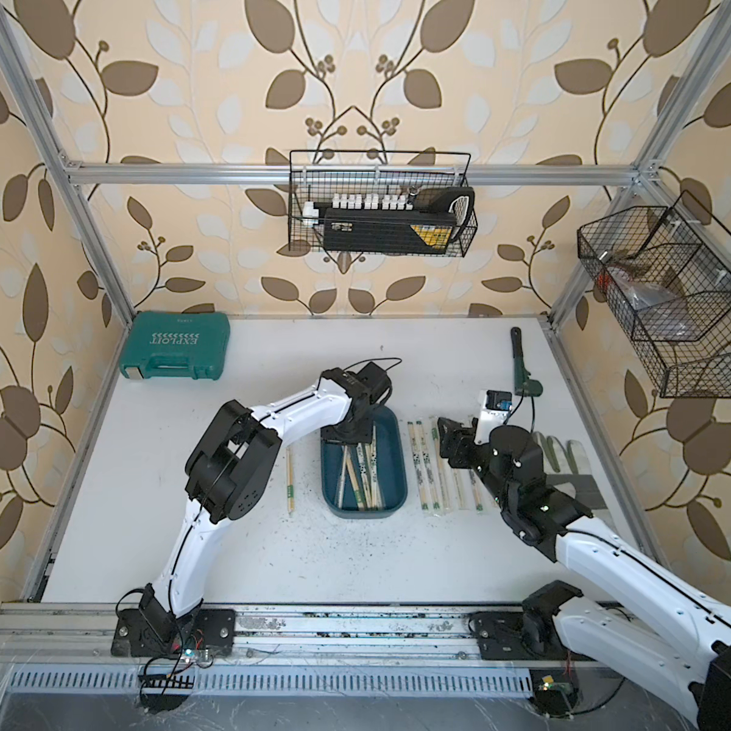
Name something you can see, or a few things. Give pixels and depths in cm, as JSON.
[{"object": "green plastic tool case", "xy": [192, 345], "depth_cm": 111.0}, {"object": "plastic bag in basket", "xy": [641, 292], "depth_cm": 74.6}, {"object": "black power supply box", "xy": [346, 231], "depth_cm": 85.1}]
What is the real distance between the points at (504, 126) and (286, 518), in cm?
87.6
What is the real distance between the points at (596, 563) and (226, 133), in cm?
92.6
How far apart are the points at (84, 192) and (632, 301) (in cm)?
109.0
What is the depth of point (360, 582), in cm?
81.8
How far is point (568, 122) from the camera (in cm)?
86.5
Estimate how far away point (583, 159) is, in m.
0.924
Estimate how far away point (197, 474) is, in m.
0.584
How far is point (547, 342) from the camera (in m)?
1.186
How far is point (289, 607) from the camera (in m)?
0.788
